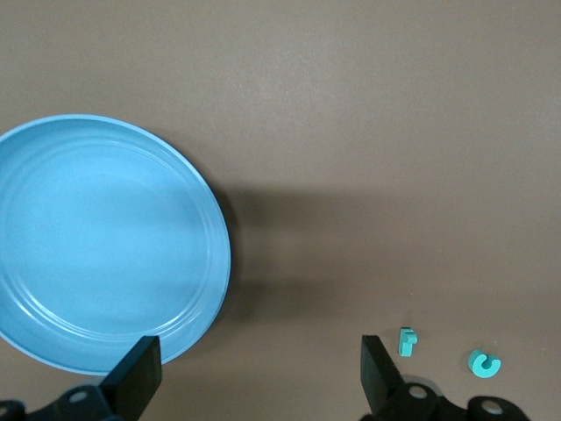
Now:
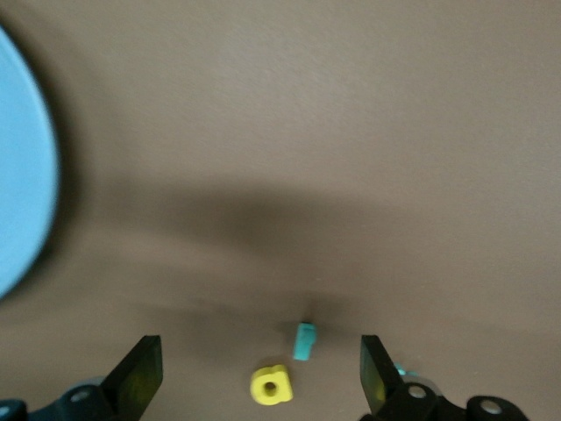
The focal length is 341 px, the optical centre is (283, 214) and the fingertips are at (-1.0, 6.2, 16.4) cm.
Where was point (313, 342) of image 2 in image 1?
[414, 341]
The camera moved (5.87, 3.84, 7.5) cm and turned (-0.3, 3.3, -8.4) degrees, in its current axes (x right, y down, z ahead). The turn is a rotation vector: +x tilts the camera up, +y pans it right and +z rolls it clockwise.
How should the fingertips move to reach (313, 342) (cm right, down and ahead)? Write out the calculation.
Same point in image 1: (414, 341)
Lens distortion: small
Corrected for the turn = (414, 341) rotated by (0.3, -3.3, 8.4) degrees = (373, 353)
Shift in x = 373 − 313 = 60 px
Pixels from centre = 373 − 283 = 90 px
Depth = (focal length × move right − pixels from centre × move ahead) / shift = (341 × 5.87 − 90 × 7.5) / 60 = (2001.67 − 675) / 60 = 1326.67 / 60 = 22.1 cm
Right of the camera = (x − centre x) × depth / focal length = (313 − 283) × 22.1 / 341 = 1.9 cm
Down from the camera = (y − centre y) × depth / focal length = (342 − 214) × 22.1 / 341 = 8.3 cm
Offset = (right, down, depth) − fingertips = (1.9, 8.3, 22.1) − (-1.0, 6.2, 16.4) = (2.9, 2.1, 5.7) cm
Between the fingers? no
